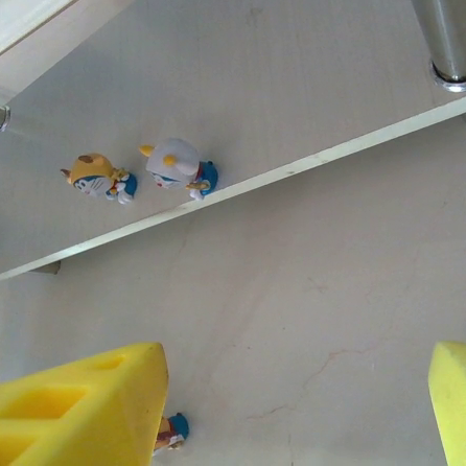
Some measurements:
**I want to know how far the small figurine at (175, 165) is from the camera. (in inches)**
8.6

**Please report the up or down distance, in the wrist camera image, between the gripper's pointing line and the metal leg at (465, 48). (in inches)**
up by 2.3

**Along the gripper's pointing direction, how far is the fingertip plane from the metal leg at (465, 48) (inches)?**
4.2

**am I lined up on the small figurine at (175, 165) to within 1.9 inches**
No

